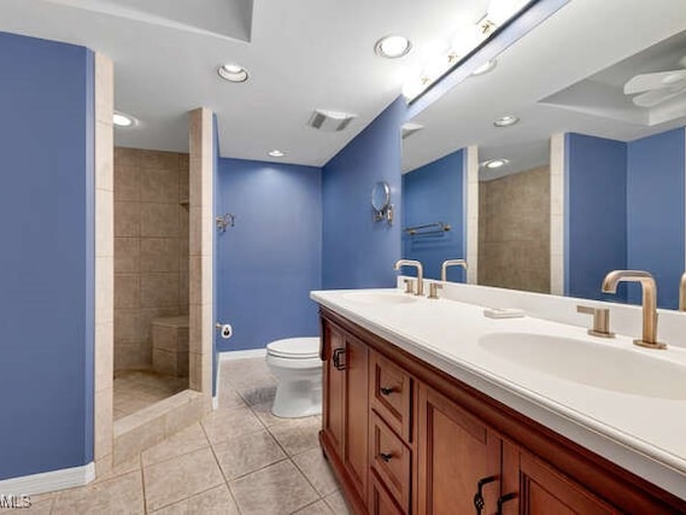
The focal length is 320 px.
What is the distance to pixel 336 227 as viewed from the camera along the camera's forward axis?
3.14 m

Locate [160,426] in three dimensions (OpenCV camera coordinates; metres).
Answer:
(-1.05, 0.97, 1.79)

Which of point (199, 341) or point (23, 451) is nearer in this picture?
point (23, 451)

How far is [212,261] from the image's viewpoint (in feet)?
7.12

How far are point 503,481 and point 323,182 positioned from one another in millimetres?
3246

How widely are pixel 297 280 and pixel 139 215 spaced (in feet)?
5.39

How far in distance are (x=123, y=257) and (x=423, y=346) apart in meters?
3.01

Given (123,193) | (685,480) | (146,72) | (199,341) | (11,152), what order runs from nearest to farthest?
(685,480)
(11,152)
(146,72)
(199,341)
(123,193)

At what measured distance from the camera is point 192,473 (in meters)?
1.53

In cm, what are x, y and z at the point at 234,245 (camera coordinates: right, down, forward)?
(-112, -12, 323)

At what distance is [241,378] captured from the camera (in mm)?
2762

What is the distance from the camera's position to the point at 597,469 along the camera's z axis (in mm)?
423

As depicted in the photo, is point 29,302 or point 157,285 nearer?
point 29,302

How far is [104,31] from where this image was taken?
1.35m

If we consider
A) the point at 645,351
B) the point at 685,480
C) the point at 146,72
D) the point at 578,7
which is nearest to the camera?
the point at 685,480

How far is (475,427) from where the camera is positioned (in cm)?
64

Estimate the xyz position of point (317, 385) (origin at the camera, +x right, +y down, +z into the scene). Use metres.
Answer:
(-0.18, 0.87, 2.16)

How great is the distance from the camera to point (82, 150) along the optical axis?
1.43 m

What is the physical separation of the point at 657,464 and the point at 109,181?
78.9 inches

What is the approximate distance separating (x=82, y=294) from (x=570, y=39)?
84.1 inches

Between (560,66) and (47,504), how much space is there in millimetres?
2591

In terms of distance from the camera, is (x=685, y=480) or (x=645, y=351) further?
(x=645, y=351)

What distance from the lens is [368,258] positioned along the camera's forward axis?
246 centimetres
